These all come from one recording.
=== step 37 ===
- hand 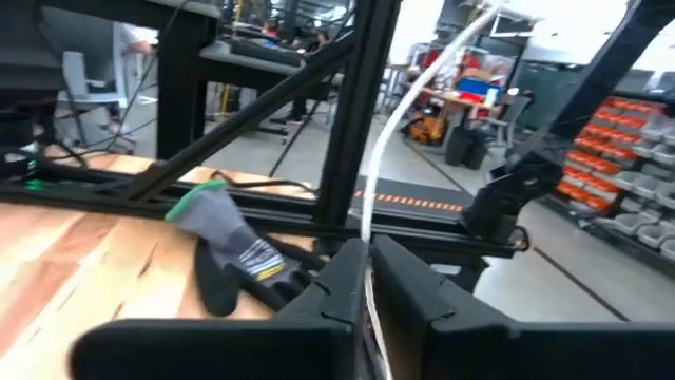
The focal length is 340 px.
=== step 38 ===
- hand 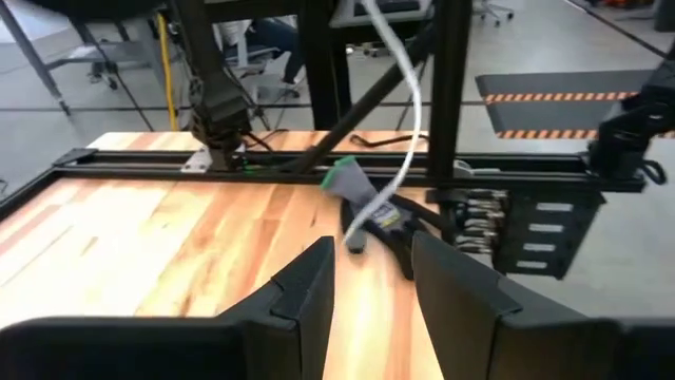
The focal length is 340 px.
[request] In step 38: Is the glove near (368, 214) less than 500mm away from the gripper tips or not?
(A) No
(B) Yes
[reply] B
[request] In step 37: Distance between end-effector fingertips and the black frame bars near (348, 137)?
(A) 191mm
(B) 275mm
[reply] B
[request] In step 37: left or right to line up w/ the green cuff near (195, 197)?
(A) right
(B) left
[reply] B
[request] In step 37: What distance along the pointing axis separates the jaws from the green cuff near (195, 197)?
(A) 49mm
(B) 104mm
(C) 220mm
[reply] C
